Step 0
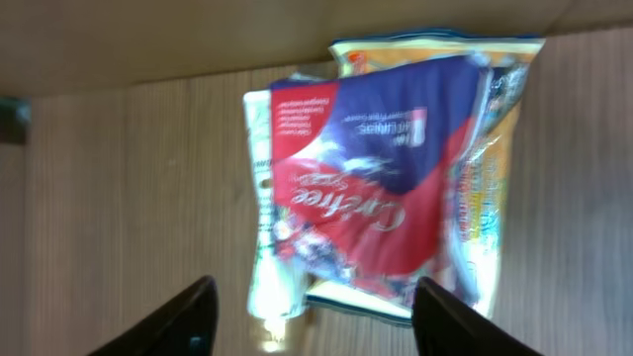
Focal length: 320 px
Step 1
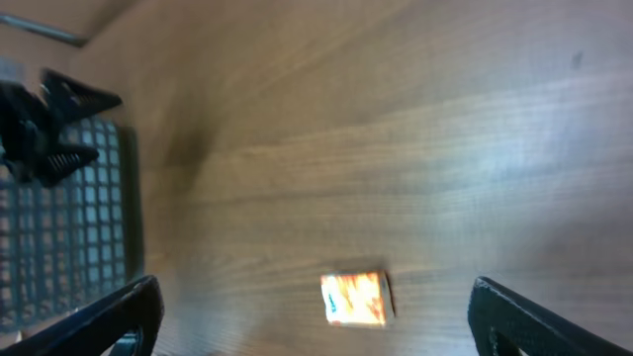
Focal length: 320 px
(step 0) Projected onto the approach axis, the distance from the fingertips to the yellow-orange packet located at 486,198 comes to 12 cm.
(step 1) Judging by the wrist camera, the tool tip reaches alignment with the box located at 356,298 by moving down.
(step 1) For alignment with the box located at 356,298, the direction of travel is right.
